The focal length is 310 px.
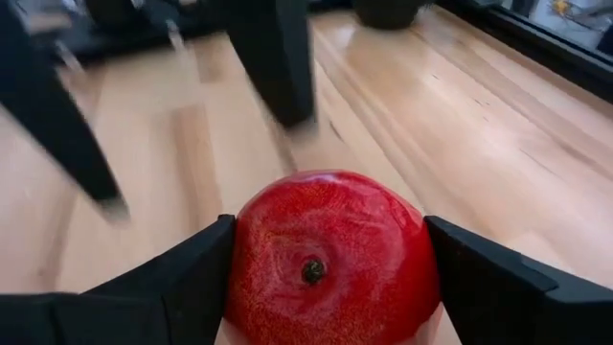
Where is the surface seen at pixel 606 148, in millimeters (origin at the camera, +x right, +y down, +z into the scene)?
(198, -18, 202)

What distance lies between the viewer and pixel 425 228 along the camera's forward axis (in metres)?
0.095

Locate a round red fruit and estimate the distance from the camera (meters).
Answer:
(326,254), 0.077 meters

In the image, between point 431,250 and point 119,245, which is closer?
point 431,250

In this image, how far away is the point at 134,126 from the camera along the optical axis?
0.856 ft

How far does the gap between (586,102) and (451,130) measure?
0.365 ft

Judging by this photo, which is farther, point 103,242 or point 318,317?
point 103,242

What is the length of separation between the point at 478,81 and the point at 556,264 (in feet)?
0.555

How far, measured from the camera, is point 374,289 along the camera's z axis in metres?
0.071

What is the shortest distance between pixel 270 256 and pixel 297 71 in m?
0.046

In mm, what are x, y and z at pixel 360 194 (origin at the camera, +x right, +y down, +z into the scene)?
(15, 5, 85)

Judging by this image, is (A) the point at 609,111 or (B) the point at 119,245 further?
(A) the point at 609,111

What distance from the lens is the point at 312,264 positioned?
7.6 cm

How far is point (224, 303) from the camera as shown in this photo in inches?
3.54

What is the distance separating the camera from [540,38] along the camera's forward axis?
0.271 m

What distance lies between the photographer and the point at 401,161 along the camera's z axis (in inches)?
8.19

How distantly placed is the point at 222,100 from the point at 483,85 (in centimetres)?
22.5

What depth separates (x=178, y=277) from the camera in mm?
64
